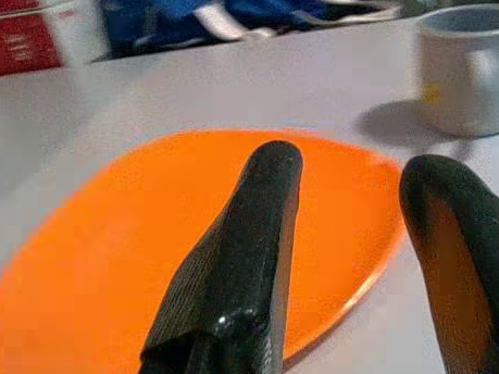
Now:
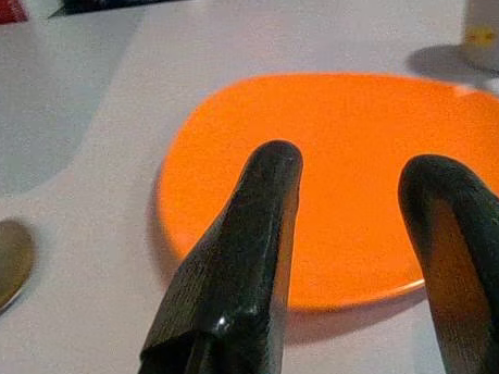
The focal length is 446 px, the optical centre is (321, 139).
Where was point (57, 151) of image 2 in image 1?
out of view
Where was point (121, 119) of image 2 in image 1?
[60, 168]
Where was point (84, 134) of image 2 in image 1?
[19, 182]
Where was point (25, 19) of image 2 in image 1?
[62, 64]
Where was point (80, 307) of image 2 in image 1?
out of view
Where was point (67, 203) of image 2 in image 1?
out of view
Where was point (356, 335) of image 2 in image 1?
out of view
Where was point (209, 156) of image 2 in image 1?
[89, 216]
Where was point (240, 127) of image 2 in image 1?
[140, 187]
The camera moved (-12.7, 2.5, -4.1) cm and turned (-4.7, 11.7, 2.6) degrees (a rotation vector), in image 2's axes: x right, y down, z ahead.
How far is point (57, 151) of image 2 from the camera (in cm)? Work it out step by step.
Match in image 1: out of view, so can't triangulate
Depth by eye ≈ 32.6 cm
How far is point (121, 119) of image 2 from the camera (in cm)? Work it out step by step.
Match in image 1: (60, 168)
Lens distortion: small
With the camera's turn undone = (60, 168) rotated by (4.7, -11.7, -2.6) degrees = (-79, 149)
Parallax in x = -79 - 121 = -200 px
Pixels from centre = -79 - 321 = -400 px
Depth = (focal length · move right - pixels from centre · move ahead) / parallax = (446 · (-12.7) - (-400) · (-4.1)) / (-200) = (-5664.2 - 1640) / (-200) = -7304.2 / (-200) = 36.5 cm
